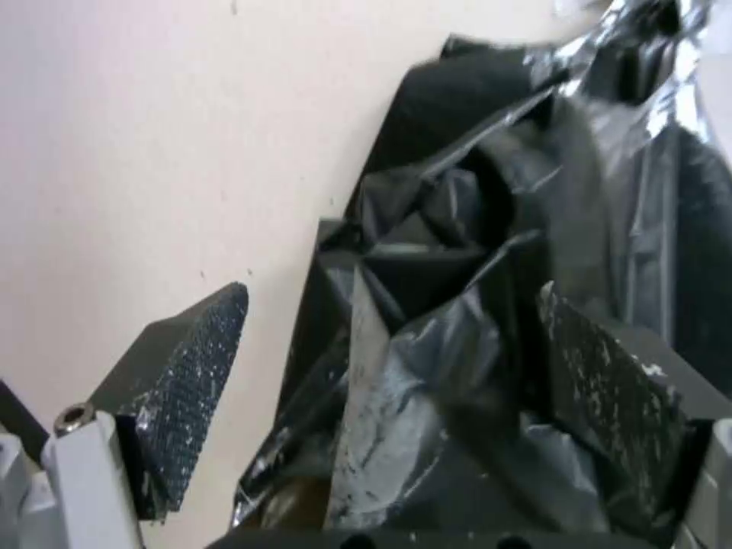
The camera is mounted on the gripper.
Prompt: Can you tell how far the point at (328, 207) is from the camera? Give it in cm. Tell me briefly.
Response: Estimated at 35.7cm.

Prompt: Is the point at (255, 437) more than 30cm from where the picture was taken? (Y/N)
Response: Y

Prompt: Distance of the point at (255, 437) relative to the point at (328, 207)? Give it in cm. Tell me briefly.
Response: approx 23.1cm

